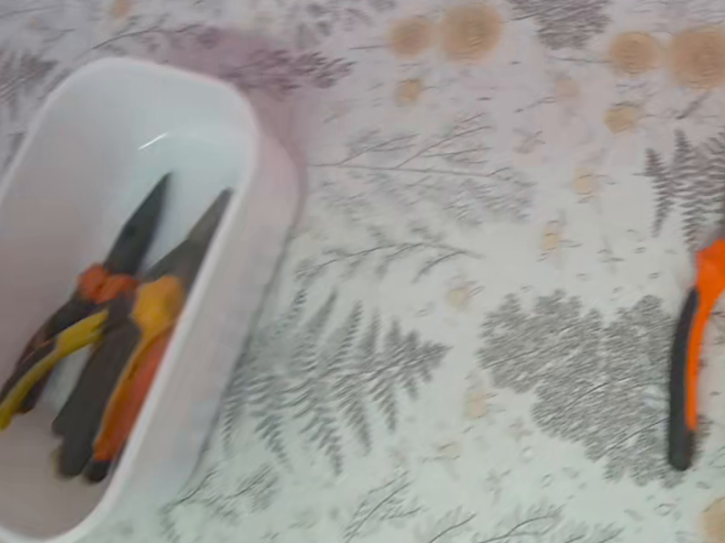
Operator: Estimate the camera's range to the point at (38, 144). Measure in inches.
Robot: 17.3
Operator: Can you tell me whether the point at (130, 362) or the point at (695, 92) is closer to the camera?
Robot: point at (695, 92)
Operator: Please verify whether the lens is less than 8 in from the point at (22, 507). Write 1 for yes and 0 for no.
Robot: 0
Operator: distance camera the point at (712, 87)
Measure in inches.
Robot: 12.5
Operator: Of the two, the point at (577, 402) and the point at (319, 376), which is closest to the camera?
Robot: point at (577, 402)
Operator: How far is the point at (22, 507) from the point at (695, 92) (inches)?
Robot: 16.8
